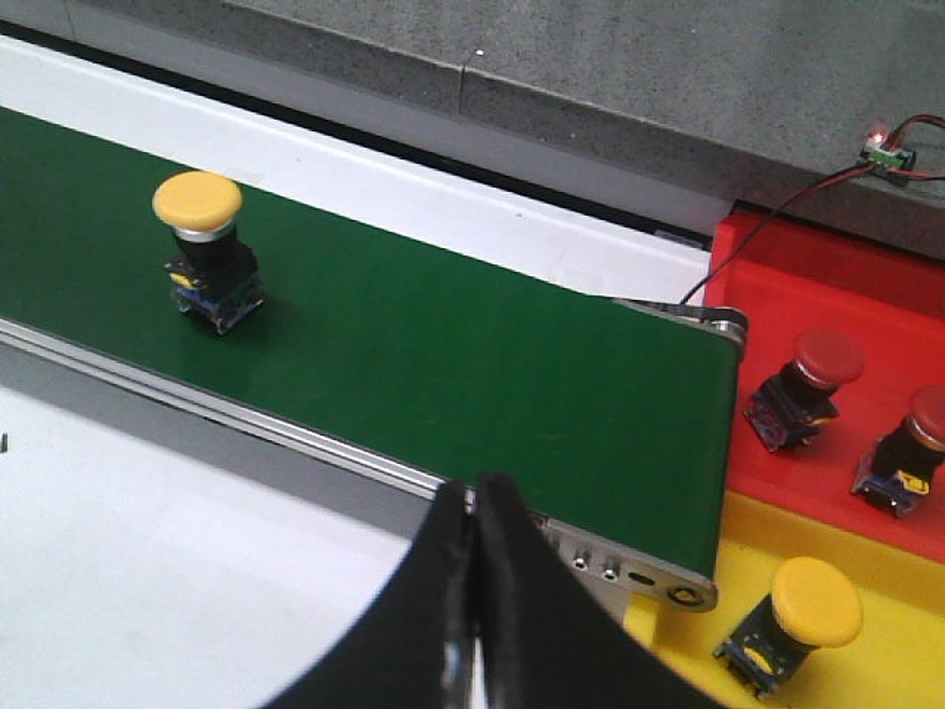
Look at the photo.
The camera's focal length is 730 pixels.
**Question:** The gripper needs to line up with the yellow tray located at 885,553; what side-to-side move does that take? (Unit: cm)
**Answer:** 21.2 right

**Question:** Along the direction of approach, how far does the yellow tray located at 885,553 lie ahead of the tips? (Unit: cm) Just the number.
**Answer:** 22.1

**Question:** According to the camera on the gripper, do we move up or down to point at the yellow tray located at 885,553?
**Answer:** down

